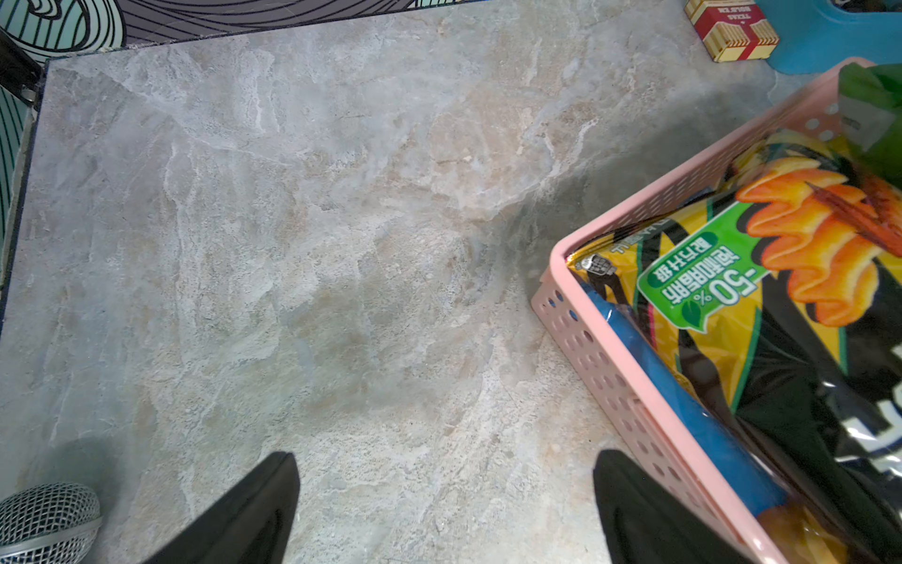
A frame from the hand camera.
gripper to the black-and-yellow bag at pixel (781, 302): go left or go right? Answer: right
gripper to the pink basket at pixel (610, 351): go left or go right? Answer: right
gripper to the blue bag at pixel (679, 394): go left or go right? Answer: right
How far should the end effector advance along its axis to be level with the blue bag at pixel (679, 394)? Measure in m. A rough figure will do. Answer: 0.08 metres
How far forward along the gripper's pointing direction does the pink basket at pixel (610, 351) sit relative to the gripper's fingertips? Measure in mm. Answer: 74 millimetres
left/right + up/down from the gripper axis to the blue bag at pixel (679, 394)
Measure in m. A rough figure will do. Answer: right by 0.14 metres / down by 0.05 metres
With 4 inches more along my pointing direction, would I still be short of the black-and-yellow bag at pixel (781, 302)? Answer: nope
